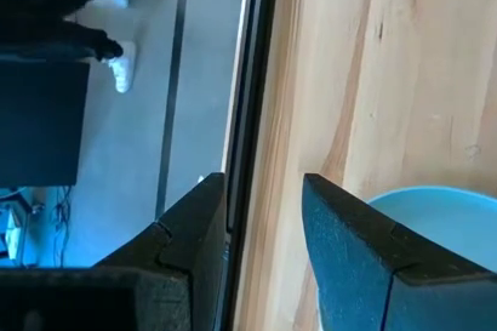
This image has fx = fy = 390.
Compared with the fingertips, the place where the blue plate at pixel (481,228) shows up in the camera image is lower.
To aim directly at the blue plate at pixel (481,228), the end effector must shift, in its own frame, down.
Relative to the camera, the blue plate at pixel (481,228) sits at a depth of 9.5 in.
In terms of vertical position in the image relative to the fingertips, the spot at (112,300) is further down.
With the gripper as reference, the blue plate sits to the right.
